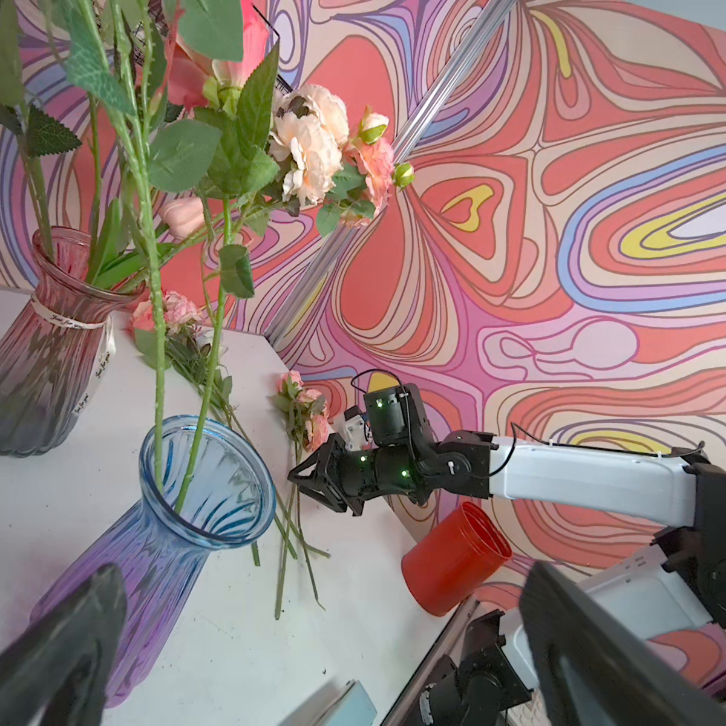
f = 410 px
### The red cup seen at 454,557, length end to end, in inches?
Roughly 7.3 in.

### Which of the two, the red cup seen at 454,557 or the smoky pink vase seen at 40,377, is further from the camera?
The red cup.

